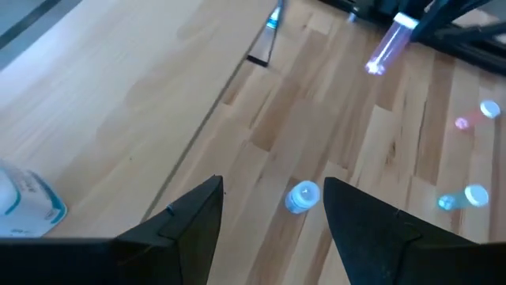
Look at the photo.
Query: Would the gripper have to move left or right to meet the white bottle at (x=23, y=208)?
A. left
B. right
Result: A
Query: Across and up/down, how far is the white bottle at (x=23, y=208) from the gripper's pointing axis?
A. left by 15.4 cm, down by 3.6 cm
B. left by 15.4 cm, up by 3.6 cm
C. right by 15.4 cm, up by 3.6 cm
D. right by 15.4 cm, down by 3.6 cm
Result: A
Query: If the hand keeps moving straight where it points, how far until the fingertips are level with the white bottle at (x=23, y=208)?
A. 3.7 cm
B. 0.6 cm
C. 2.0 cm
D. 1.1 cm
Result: A
